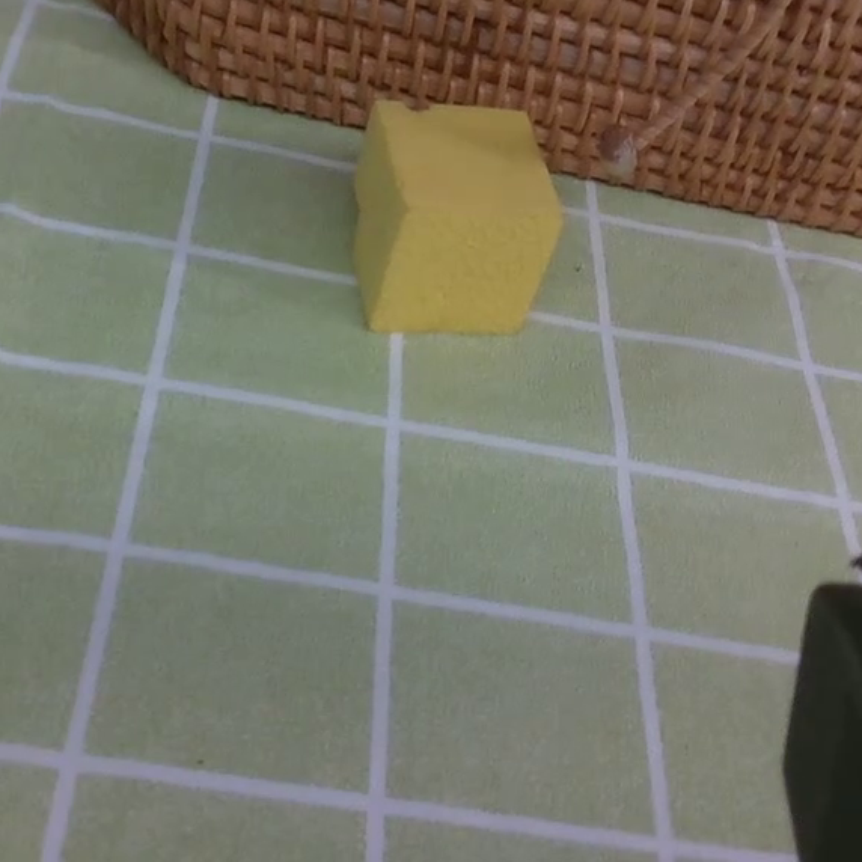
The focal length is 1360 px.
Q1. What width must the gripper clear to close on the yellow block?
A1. roughly 4.3 cm

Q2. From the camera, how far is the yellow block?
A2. roughly 27.0 cm

